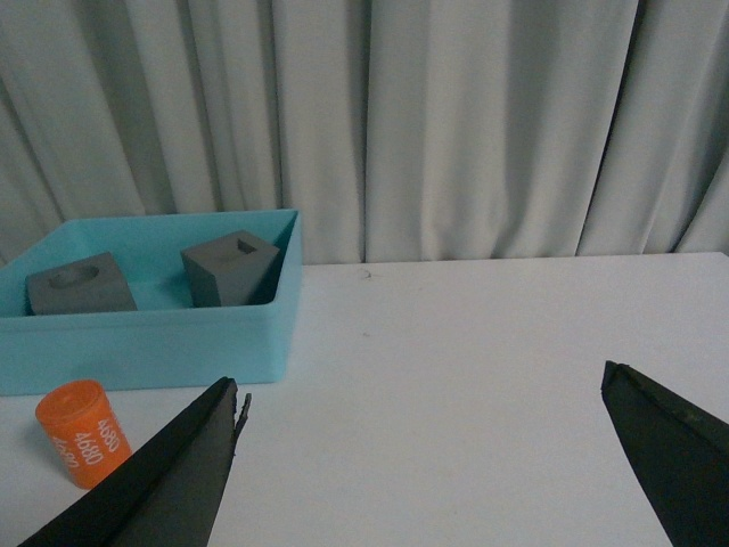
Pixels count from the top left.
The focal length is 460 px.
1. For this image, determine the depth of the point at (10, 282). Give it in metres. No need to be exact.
About 0.51 m from the camera.
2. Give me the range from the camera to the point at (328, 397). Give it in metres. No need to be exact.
The point at (328, 397) sits about 0.48 m away.
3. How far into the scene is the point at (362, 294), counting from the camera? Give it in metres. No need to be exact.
0.65 m.
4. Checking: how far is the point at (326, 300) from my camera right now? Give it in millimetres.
634 mm.
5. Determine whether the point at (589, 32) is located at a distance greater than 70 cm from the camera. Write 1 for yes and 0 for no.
0
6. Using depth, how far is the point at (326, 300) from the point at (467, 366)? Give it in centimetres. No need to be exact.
22 cm or so.
